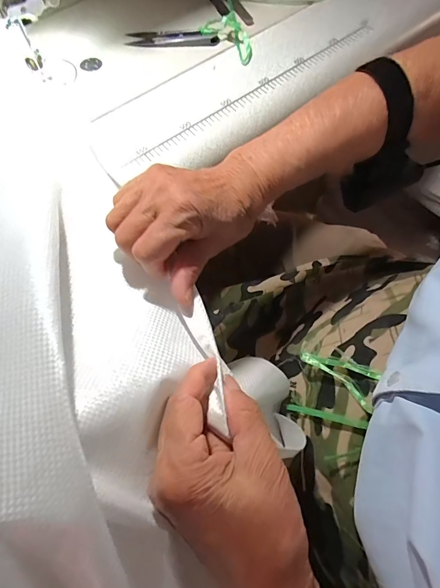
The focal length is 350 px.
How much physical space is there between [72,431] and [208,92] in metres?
0.329

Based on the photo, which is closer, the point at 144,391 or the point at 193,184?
the point at 144,391

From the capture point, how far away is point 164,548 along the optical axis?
18.7 cm

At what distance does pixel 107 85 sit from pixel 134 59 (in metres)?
0.045

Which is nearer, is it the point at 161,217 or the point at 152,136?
the point at 161,217

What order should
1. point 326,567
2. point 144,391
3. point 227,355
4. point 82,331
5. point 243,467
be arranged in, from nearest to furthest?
point 243,467
point 144,391
point 82,331
point 326,567
point 227,355

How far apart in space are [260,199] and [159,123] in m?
0.138

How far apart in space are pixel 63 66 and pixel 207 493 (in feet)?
1.370

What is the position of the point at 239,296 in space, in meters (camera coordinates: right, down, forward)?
(0.026, 0.004, 0.469)

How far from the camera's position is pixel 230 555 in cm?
15.8

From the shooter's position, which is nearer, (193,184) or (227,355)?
(193,184)

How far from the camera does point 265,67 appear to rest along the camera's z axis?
364 mm

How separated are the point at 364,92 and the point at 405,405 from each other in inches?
8.88

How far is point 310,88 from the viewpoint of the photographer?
0.362 meters

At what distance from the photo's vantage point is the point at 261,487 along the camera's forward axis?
17.0 cm

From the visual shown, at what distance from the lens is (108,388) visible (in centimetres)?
19.3

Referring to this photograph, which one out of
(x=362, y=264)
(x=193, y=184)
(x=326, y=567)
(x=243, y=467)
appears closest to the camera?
(x=243, y=467)

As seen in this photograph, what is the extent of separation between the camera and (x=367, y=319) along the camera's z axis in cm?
31.8

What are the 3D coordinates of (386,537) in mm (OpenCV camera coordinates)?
(88, 128, 184)

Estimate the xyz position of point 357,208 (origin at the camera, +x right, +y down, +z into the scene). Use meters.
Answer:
(0.134, -0.083, 0.343)

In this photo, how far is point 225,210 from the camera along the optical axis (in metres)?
0.251

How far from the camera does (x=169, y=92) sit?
35.3 cm

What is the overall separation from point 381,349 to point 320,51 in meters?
0.312
